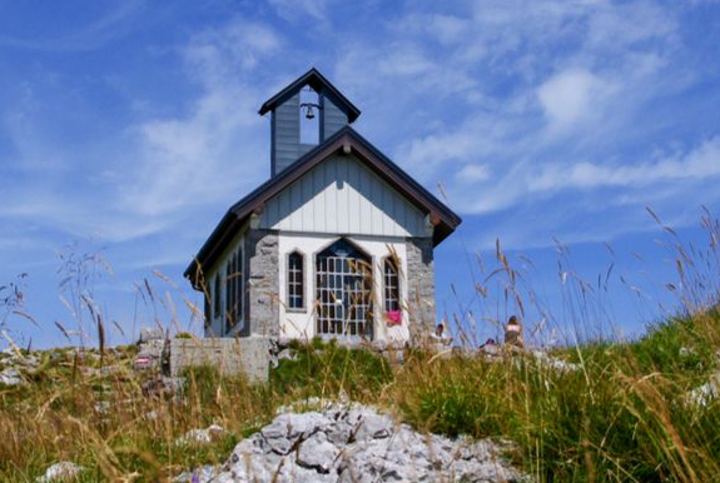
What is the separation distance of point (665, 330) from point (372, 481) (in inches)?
143

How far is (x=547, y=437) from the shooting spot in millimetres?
4986

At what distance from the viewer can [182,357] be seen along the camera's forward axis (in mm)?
10374

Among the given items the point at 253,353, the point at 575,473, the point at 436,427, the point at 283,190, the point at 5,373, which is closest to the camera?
the point at 575,473

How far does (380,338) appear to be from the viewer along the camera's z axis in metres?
7.39

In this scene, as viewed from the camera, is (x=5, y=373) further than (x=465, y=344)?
Yes

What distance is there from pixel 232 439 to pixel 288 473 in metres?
0.77

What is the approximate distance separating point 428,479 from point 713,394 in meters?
1.65

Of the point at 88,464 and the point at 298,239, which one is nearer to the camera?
the point at 88,464

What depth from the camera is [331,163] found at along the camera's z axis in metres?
25.4

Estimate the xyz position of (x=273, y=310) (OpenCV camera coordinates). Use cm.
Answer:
(-208, 167, 2341)

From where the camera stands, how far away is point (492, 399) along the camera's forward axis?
5.31 m

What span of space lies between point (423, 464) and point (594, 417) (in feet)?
2.99

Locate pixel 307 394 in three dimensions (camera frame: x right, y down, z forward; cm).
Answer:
(-33, 96, 615)

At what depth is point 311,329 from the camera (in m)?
24.1

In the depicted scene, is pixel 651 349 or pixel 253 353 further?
pixel 253 353

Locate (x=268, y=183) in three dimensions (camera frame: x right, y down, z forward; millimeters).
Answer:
(-2276, -1445, 24227)

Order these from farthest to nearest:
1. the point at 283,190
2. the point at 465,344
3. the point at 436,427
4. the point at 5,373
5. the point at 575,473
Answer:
the point at 283,190, the point at 5,373, the point at 465,344, the point at 436,427, the point at 575,473

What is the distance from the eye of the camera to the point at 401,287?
2404cm

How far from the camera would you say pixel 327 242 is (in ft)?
82.0

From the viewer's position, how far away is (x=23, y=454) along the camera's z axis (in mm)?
5185

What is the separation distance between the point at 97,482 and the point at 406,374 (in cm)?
217

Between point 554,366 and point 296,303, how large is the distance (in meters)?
19.5
